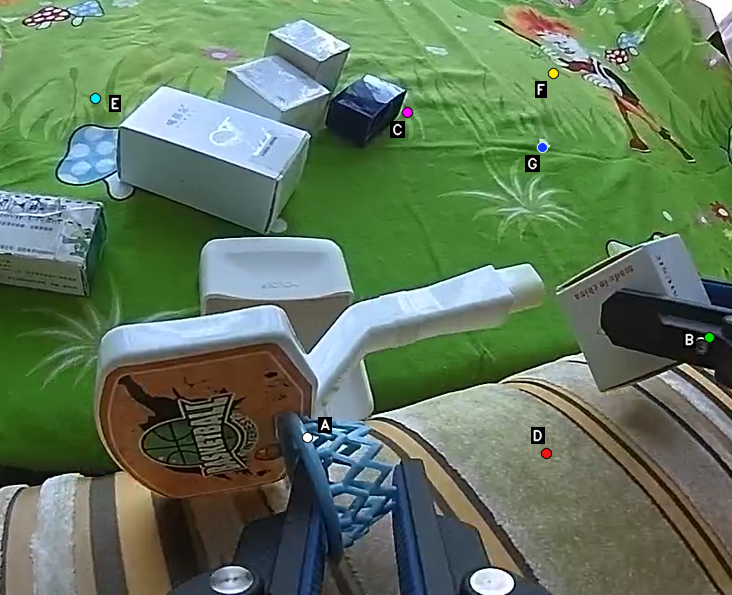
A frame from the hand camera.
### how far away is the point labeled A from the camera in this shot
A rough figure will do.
Depth: 11 cm.

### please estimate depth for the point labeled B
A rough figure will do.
About 14 cm.

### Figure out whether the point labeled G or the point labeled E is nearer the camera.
Closer: the point labeled E

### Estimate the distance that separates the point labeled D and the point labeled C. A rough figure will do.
I'd say 27 cm.

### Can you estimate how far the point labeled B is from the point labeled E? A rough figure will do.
About 33 cm apart.

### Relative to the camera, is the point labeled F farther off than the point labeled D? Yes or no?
yes

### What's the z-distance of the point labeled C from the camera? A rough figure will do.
37 cm.

